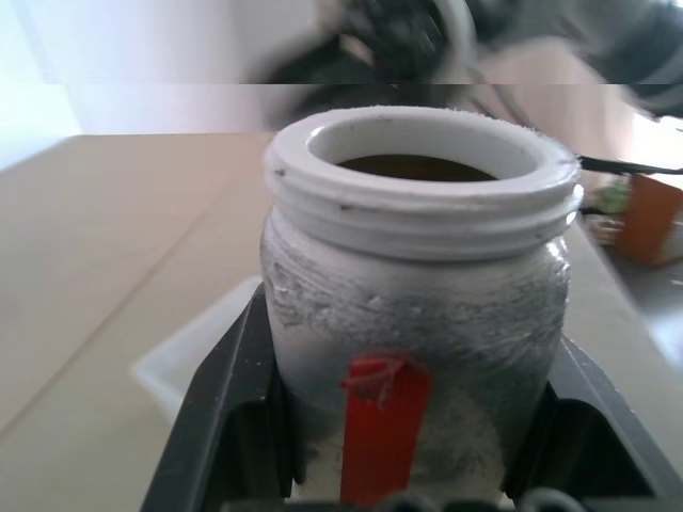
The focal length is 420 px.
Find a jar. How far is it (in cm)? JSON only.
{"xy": [446, 274], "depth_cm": 5.2}
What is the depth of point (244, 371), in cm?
6.3
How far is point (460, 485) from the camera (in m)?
0.063
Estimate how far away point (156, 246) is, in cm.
40.2
